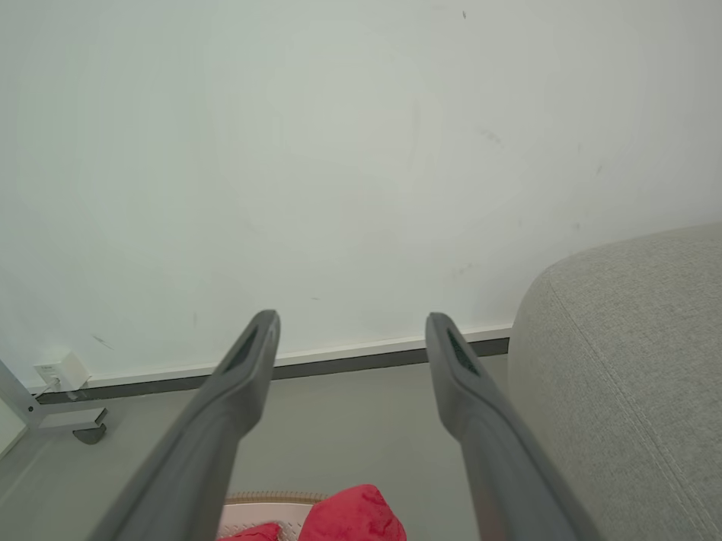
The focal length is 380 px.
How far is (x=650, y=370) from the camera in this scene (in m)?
0.254

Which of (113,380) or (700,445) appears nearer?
(700,445)

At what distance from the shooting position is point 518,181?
0.598 m

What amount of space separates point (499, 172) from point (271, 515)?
1.946ft

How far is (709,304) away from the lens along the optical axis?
26.9 centimetres

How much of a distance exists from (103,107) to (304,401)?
64.3 centimetres

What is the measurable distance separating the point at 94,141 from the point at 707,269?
2.755 feet

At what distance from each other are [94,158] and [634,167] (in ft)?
2.905

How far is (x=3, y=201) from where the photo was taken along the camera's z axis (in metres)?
0.695

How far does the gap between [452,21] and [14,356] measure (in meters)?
1.221

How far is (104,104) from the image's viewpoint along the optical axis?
598 mm

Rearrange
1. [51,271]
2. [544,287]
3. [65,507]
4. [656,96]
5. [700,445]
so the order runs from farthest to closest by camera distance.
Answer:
[51,271], [65,507], [656,96], [544,287], [700,445]

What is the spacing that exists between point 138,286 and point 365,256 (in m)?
0.482

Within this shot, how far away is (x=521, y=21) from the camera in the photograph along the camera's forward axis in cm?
50.4

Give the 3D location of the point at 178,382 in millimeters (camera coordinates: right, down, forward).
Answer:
(-452, 274, 875)

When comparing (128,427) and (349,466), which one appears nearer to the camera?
(349,466)

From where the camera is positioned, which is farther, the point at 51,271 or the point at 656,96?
the point at 51,271

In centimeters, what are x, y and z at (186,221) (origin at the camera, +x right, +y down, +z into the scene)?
(-32.6, -8.9, 68.2)

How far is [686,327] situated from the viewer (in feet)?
0.861

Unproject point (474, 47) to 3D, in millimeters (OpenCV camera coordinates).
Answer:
(151, -302, 523)

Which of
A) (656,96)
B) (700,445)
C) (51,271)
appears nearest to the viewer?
(700,445)

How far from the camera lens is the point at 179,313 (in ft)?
2.566

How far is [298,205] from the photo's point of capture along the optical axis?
0.648 meters
